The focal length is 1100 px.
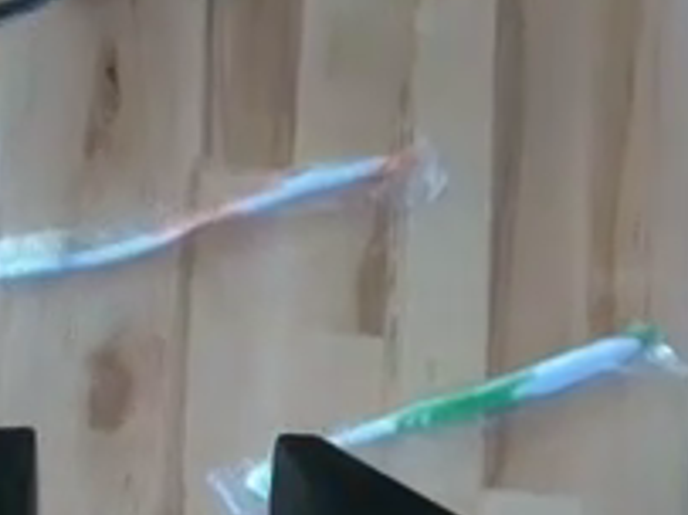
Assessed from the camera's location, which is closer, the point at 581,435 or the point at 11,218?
the point at 11,218

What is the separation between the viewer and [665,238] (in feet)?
1.728

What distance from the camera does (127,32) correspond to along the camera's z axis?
464mm

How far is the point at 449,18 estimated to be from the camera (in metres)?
0.517

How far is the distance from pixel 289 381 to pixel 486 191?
4.82 inches

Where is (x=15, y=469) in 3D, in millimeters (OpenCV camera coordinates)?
(-28, 18, 91)

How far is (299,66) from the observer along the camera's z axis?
488 millimetres

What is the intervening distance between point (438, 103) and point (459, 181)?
3.6 centimetres

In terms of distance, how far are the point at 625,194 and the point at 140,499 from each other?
0.252m

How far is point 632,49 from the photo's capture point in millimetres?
545

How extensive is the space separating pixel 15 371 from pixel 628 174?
283mm

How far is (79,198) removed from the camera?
440mm

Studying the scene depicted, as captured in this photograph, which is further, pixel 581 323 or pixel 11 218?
pixel 581 323

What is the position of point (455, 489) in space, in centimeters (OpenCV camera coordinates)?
(4.3, 9.4, 46.6)

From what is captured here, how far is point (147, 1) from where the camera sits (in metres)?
0.470

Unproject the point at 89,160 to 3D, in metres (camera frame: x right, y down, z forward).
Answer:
(-0.104, -0.040, 0.445)

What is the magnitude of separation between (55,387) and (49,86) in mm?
126

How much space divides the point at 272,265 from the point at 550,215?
0.127 m

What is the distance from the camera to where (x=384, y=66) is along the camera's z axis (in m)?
0.501

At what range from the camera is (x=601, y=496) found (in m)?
0.487
